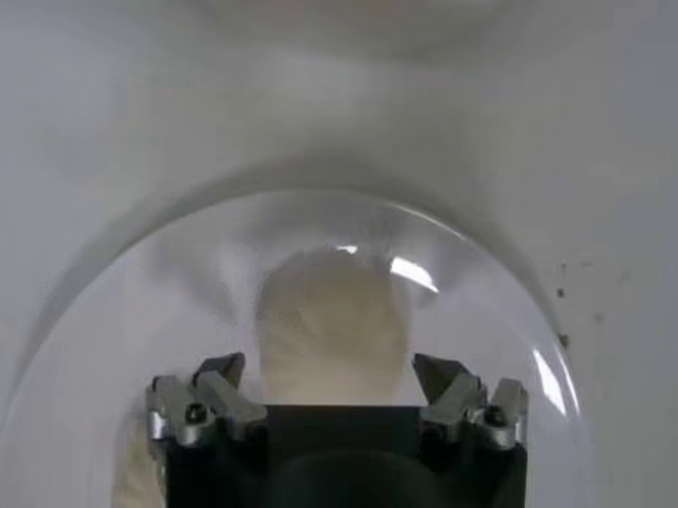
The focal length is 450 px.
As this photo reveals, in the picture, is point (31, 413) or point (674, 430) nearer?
point (31, 413)

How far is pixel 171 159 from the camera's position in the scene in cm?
24.2

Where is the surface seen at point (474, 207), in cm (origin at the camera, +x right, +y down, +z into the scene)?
(8.0, -2.8, 27.7)

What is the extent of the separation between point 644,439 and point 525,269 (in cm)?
13.4

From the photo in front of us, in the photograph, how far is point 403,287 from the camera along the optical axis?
10.16 inches

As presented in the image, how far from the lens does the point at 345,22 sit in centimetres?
26.1

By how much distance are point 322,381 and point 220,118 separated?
0.517 feet

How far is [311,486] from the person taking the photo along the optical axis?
12.1 cm

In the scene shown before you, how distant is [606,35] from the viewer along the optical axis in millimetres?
297

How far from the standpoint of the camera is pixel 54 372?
0.709ft

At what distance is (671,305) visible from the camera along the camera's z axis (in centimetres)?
30.3

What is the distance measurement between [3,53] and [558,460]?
15.12 inches

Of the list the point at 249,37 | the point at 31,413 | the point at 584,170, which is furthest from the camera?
the point at 584,170

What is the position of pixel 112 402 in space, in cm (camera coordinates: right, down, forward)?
(-11.8, 7.7, 22.7)

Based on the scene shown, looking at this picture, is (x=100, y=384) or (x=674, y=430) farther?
(x=674, y=430)

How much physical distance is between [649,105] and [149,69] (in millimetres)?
309

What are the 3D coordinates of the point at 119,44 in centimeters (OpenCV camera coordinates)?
(-12.0, -11.4, 23.8)

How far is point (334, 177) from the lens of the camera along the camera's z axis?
0.260 m

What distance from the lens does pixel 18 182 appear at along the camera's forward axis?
0.226 meters

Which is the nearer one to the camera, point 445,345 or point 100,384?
point 100,384

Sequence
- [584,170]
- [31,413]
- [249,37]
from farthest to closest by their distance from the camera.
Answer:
1. [584,170]
2. [249,37]
3. [31,413]

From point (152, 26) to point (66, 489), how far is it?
250 mm

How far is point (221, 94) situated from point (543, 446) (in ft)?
0.900
